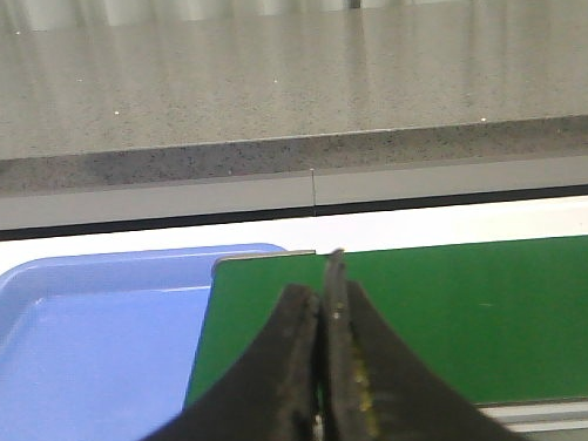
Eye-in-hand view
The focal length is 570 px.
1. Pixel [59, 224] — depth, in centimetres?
About 63.4 centimetres from the camera.
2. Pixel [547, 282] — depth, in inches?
Roughly 15.1 inches from the viewpoint.
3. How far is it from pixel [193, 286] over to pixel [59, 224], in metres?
It comes to 0.201 metres.
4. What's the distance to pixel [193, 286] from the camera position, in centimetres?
I'd say 52.6 centimetres.
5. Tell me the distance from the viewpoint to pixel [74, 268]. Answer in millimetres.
526 millimetres.
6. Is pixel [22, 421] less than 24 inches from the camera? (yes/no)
yes
